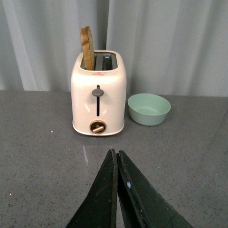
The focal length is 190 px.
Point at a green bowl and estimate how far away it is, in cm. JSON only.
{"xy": [149, 110], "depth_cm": 59.5}
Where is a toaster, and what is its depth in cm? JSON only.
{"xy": [98, 100], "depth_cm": 41.0}
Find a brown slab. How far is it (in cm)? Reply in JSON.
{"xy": [87, 44], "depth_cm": 42.9}
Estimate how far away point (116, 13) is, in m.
0.525
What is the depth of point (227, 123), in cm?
54.8
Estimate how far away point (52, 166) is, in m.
0.402
